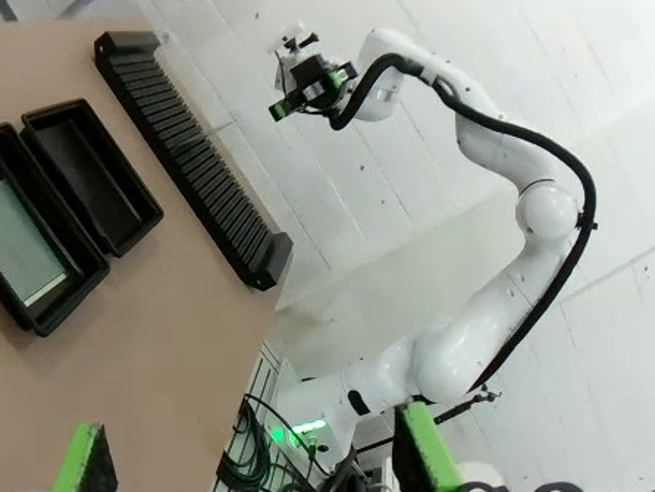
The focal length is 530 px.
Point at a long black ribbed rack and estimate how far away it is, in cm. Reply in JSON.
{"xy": [257, 251], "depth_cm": 87.6}
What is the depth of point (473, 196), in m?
1.83
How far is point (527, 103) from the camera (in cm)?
167.3
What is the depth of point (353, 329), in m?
2.08
